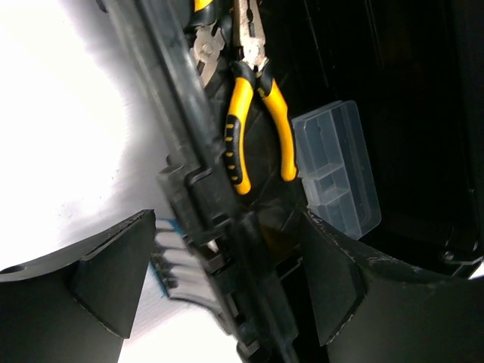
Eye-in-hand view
Only counting the approach direction, the pliers @ <251, 69> are forward of the fingertip plane by 11.5 centimetres.
I need to move sideways to line up with the pliers @ <251, 69>, and the move is 1.5 centimetres right.
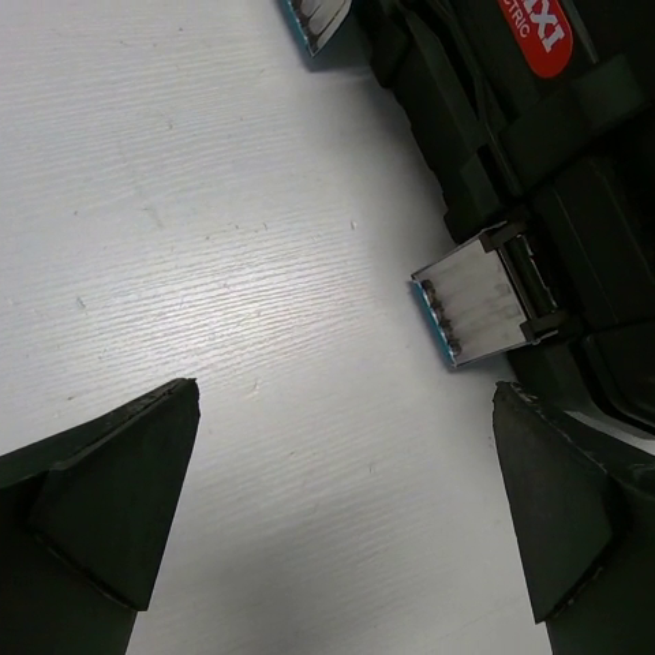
Only counting the approach direction, the toolbox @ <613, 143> is forward of the fingertip plane by 11.6 centimetres.
I need to move sideways to line up with the red label, and the move is 7.9 centimetres right.
